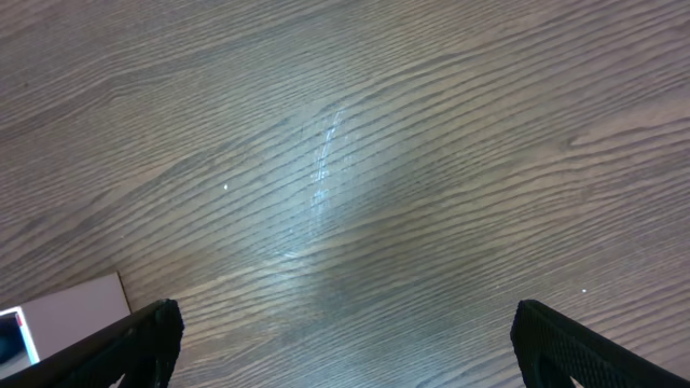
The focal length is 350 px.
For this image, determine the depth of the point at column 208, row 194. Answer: Roughly 337 mm.
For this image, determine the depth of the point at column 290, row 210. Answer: Roughly 335 mm.
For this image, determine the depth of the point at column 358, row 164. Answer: Roughly 334 mm.
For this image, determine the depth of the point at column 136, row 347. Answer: Roughly 78 mm.
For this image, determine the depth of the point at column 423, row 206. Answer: Roughly 333 mm.
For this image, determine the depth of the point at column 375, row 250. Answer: Roughly 333 mm.
